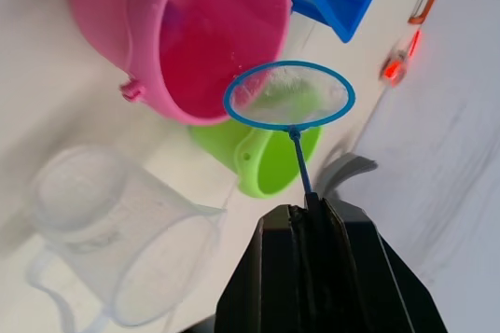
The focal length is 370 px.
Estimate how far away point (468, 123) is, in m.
0.709
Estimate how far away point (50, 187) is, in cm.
23.5
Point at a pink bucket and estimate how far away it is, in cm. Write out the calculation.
Position in the image: (185, 24)
Opposite edges: (89, 41), (284, 41)
Size in the image = 284 - 89 = 195 px
Real size ≈ 11.4 cm
Depth = focal length * real size / size in the image = 370 * 11.4 / 195 = 21.6 cm
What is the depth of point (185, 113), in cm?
20.6
